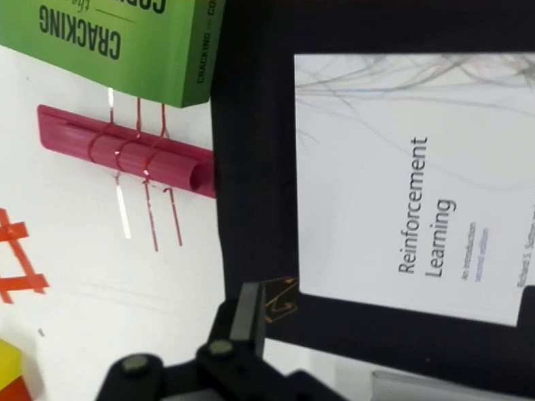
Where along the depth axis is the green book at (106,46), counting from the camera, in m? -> 0.338 m or so.
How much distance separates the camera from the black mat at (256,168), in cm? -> 39.4 cm, roughly.
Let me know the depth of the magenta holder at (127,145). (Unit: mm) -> Depth: 414 mm.
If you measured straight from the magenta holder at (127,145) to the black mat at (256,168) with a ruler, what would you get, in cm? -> Estimated: 12.0 cm.
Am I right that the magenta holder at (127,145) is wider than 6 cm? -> Nope
